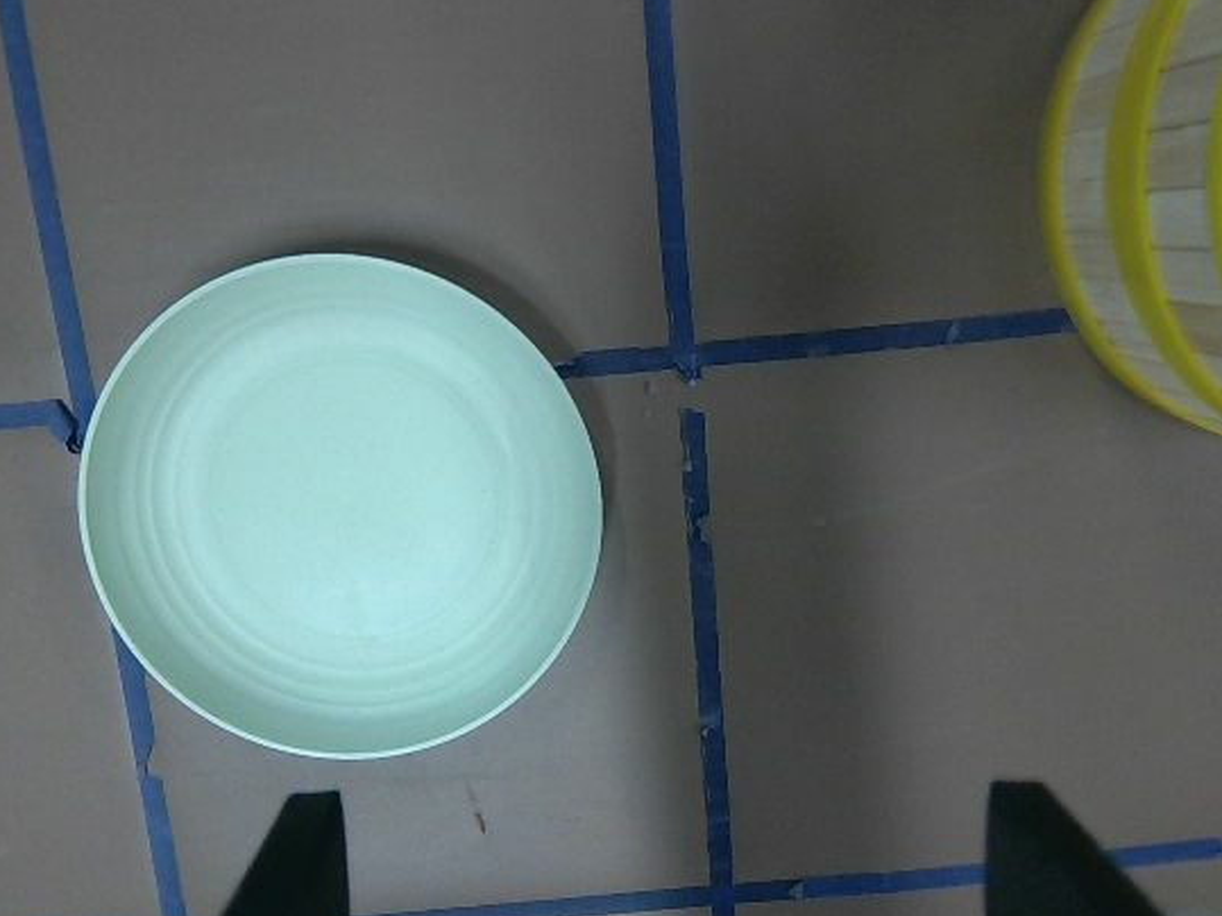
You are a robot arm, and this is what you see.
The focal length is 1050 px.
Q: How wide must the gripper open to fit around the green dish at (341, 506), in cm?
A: About 20.1 cm.
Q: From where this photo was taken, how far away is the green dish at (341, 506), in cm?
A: It's 42.8 cm away.
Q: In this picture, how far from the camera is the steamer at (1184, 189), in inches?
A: 12.3 in or so.
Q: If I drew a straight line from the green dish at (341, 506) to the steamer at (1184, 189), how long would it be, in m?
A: roughly 0.317 m
